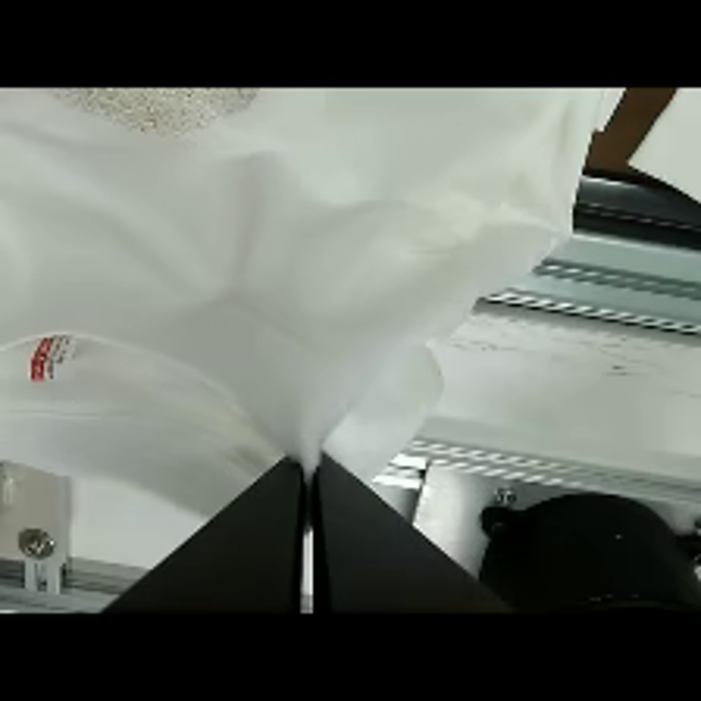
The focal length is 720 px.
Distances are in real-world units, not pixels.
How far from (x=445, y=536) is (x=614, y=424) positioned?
0.108 meters

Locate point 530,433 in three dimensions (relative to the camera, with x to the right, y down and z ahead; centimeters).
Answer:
(11.6, 2.4, 37.1)

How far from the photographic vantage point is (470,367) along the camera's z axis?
356 mm

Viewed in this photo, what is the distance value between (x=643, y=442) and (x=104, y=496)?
292 mm

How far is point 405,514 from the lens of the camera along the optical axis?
1.306 feet

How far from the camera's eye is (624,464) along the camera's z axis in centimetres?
37.5

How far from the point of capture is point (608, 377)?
0.354 meters

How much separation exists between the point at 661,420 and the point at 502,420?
0.258ft

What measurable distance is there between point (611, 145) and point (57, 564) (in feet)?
1.224

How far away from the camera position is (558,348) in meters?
0.349

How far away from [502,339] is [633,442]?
0.092 m

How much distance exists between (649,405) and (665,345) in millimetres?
32

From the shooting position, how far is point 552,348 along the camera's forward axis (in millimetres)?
349

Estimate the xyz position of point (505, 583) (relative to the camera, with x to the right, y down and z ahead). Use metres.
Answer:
(0.101, 0.099, 0.363)

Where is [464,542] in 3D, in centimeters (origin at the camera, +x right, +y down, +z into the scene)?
(8.9, 8.7, 40.1)

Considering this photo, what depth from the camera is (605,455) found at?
1.225ft

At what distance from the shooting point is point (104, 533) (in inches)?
16.60

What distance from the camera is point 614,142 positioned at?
305 mm
